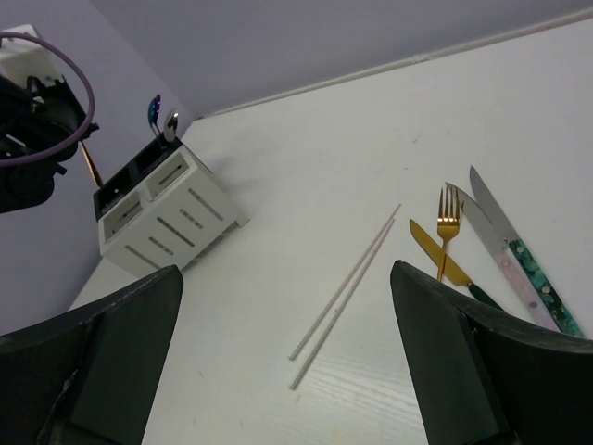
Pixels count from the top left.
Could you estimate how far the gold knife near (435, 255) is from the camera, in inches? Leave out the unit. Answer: 15.6
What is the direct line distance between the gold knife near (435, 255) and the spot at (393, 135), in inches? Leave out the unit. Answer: 8.9
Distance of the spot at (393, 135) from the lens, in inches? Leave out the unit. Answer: 21.5
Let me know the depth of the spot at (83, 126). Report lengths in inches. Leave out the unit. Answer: 18.4
